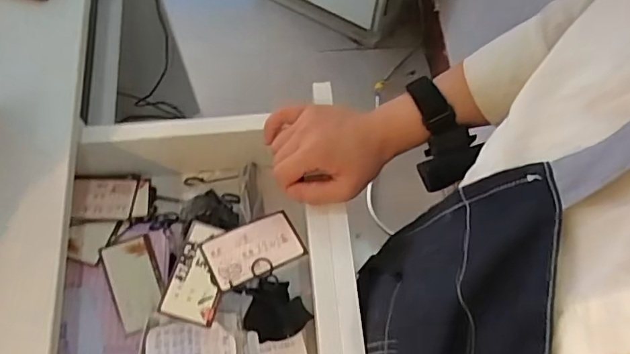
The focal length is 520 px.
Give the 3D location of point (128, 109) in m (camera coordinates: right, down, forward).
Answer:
(-0.448, -0.162, 1.257)

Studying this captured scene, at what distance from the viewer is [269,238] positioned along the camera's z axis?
48.9 cm

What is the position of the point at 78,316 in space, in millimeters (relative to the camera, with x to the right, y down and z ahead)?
(-227, 134, 501)

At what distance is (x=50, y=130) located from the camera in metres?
0.483

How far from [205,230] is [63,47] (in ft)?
0.761

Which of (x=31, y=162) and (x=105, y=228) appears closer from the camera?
(x=31, y=162)

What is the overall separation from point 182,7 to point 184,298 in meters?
1.338

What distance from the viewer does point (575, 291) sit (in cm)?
21.4

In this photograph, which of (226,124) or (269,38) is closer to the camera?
(226,124)

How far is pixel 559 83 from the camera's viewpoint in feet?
0.838

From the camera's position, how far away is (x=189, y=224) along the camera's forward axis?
0.504 m

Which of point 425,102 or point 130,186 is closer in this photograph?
point 425,102

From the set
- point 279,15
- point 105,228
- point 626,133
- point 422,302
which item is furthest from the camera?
point 279,15

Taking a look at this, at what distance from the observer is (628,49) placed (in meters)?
0.225

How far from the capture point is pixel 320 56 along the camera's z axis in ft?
5.345

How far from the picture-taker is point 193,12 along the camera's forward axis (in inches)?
63.57

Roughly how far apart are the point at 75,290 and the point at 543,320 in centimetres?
43.9

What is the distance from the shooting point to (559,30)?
41.4cm

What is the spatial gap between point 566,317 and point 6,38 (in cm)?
53.2

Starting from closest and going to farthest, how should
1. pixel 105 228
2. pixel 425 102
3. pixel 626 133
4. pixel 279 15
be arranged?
1. pixel 626 133
2. pixel 425 102
3. pixel 105 228
4. pixel 279 15

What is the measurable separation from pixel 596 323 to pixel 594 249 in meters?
0.029

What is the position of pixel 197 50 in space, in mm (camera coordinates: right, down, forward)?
(-381, -409, 1691)

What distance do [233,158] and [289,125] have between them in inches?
3.85
